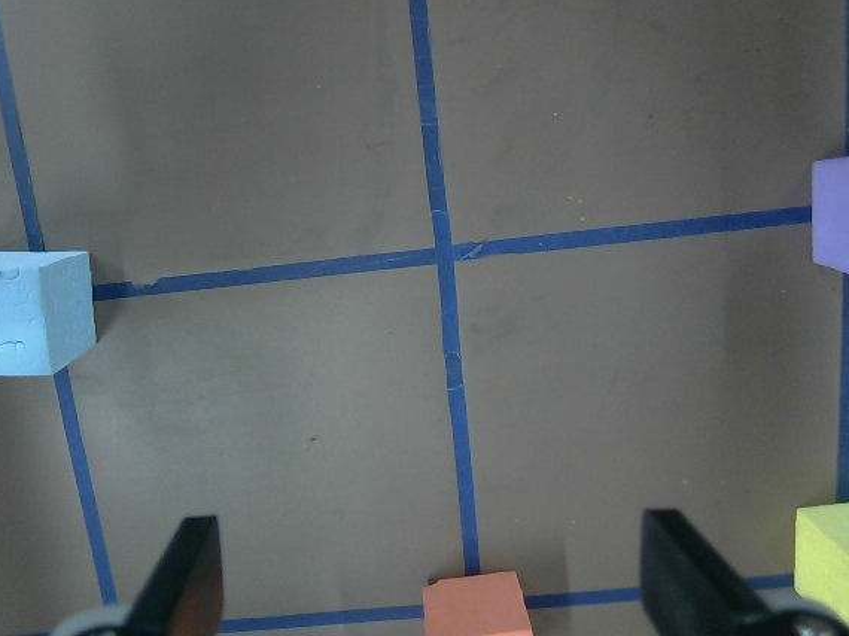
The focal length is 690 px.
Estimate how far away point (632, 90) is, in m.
0.390
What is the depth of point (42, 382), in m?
0.440
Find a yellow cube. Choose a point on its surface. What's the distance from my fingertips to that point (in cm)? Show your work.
Where the fingertips would meet: at (426, 528), depth ≈ 16.0 cm
Yellow cube: at (821, 525), depth ≈ 41.8 cm
Forward = object depth − fingertip depth = 41.8 − 16.0 = 25.8 cm
Right of the fingertips ≈ 25.9 cm
Down from the fingertips ≈ 9.2 cm
Distance = √(forward² + right² + down²) = √(25.8² + 25.9² + 9.2²) = 37.7 cm
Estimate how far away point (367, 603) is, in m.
0.463
